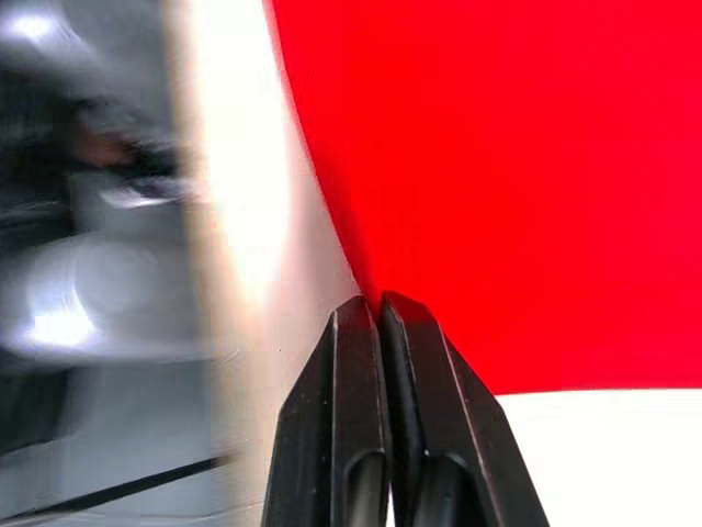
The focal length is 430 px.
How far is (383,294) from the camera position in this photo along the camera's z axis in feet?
0.314

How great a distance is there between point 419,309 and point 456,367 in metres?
0.015

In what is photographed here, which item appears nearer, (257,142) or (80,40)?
(257,142)

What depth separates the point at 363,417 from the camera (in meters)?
0.058

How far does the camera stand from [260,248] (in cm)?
13.3

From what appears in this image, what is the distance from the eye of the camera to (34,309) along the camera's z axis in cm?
26.6

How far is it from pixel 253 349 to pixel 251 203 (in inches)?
1.82

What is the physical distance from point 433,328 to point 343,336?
0.016m

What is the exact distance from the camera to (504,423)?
62 millimetres

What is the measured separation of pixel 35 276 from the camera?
26.7cm

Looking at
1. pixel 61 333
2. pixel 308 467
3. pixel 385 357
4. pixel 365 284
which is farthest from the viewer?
pixel 61 333

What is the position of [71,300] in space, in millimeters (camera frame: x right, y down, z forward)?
(-176, 23, 265)

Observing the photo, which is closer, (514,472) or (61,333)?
(514,472)

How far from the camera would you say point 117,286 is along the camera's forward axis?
11.39 inches

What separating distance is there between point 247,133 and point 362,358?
0.104 m

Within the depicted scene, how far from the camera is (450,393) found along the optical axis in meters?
0.062

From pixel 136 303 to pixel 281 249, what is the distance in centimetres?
21.5

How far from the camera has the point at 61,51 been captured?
1.032ft

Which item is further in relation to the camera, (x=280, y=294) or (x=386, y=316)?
(x=280, y=294)

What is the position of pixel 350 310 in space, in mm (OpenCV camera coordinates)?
(0, 9, 84)

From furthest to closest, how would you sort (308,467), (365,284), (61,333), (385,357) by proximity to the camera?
1. (61,333)
2. (365,284)
3. (385,357)
4. (308,467)

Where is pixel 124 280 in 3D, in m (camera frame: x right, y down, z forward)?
(-0.158, 0.012, 0.294)
